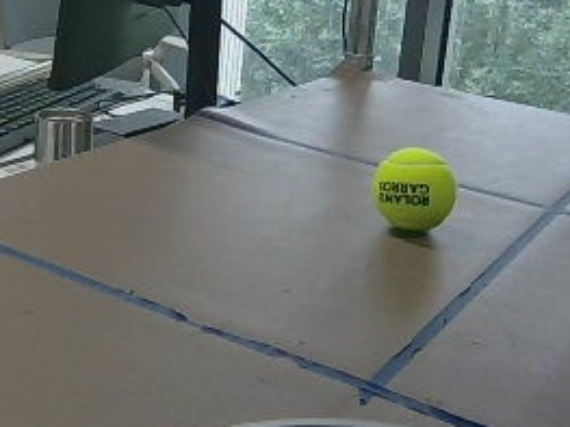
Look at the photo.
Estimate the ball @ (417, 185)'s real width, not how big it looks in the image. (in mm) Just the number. 65
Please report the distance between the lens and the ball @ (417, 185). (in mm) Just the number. 799
